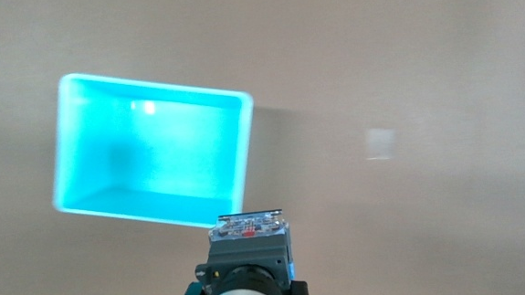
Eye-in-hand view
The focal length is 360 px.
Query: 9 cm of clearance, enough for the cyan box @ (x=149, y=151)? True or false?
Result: false
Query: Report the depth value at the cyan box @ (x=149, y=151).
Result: ~34.4 cm
